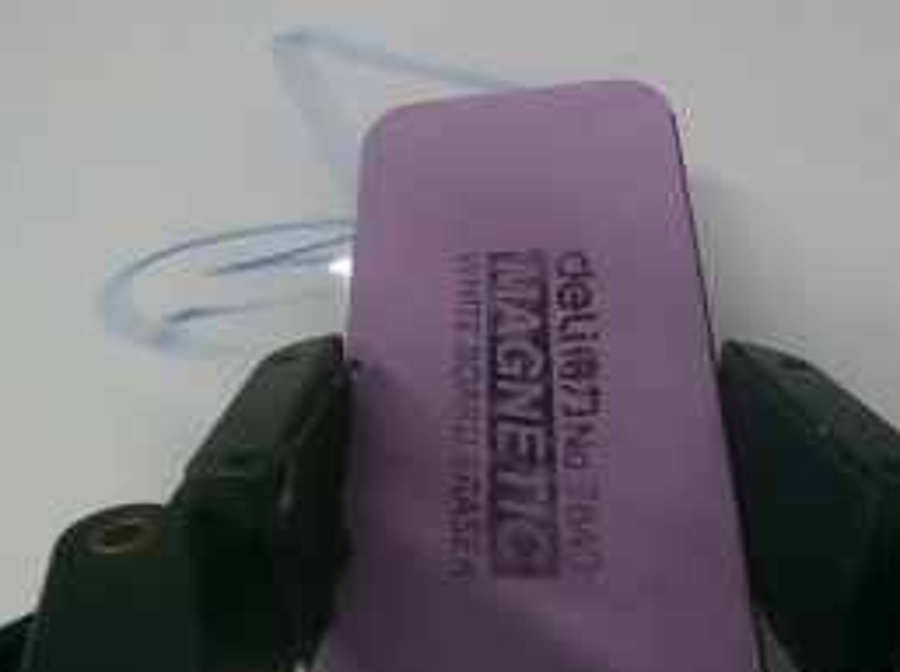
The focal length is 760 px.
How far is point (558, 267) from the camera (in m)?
0.094
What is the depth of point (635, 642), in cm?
7.6
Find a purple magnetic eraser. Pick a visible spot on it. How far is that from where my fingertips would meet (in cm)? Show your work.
Where the fingertips would meet: pixel (513, 418), depth ~ 11.2 cm
Purple magnetic eraser: pixel (541, 649), depth ~ 7.7 cm
Ahead = object depth - fingertip depth = 7.7 - 11.2 = -3.5 cm
Right of the fingertips ~ 0.0 cm
Down from the fingertips ~ 2.1 cm
Total distance = sqrt(ahead**2 + right**2 + down**2) = sqrt((-3.5)**2 + 0.0**2 + 2.1**2) = 4.1 cm
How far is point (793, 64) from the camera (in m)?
0.154
